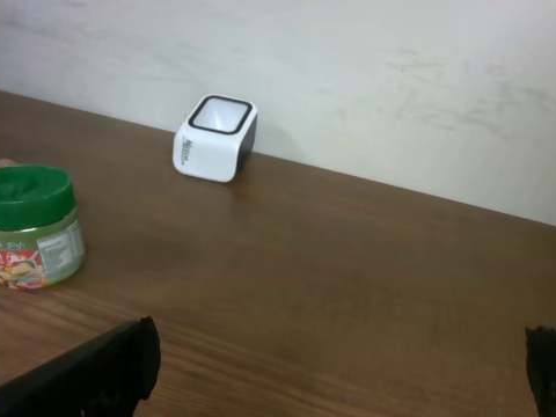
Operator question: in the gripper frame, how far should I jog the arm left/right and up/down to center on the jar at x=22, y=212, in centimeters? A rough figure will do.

Move 23 cm left and 5 cm down.

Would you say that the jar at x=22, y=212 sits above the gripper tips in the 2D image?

Yes.

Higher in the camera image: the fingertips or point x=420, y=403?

In the camera image, the fingertips appear higher than point x=420, y=403.

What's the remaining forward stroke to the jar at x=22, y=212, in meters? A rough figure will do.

Approximately 0.17 m.

